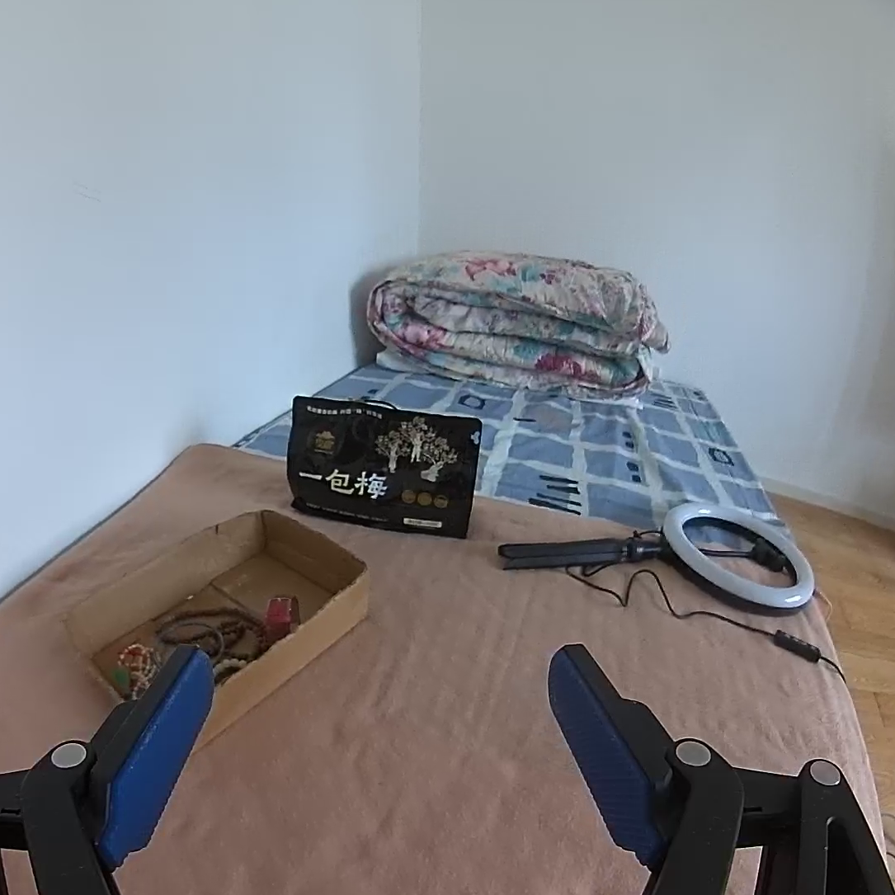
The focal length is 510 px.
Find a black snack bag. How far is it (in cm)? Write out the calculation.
Position in the image: (379, 466)
Opposite edges: (287, 454), (475, 478)
Size in pixels = sqrt((475 - 287)^2 + (478 - 454)^2) = 190 px
Real size ≈ 23.3 cm
Depth = focal length * real size / size in pixels = 510 * 23.3 / 190 = 62.5 cm
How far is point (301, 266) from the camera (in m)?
0.964
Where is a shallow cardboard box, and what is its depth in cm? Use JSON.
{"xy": [251, 558], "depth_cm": 56.7}
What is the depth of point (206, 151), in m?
0.613
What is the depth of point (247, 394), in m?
0.907
